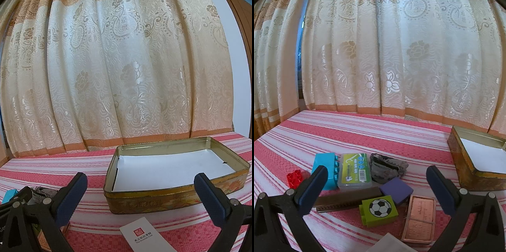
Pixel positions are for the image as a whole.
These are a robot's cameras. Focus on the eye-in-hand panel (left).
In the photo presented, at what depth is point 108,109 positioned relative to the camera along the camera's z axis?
17.56 inches

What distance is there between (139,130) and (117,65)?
0.839 feet

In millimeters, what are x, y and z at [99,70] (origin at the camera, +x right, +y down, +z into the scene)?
(-96, -191, 409)

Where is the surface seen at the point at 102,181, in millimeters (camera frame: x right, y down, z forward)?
(-59, 134, 289)

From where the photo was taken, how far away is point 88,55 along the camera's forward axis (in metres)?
0.39

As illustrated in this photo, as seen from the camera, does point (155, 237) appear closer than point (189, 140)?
Yes

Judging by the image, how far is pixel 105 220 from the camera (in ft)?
0.57

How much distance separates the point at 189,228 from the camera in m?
0.13

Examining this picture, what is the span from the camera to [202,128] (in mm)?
473

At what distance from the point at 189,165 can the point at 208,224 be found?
0.18 meters

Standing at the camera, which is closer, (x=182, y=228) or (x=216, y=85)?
(x=182, y=228)

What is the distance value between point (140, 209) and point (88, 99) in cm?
39.2

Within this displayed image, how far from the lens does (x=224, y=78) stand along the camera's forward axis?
39.8cm

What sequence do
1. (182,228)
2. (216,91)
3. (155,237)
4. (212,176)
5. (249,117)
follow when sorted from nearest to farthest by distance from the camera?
1. (155,237)
2. (182,228)
3. (212,176)
4. (216,91)
5. (249,117)

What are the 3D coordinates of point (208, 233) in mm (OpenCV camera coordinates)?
(115, 154, 107)

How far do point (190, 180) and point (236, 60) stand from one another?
72.0cm

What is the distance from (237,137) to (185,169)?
1.221 feet

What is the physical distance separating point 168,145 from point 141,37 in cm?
37.8

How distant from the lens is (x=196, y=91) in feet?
1.36

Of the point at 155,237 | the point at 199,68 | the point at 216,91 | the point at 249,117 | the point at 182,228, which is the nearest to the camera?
the point at 155,237

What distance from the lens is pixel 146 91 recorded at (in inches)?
17.00

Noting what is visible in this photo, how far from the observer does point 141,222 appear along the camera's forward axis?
0.14 meters

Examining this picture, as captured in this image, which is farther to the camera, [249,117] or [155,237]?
[249,117]
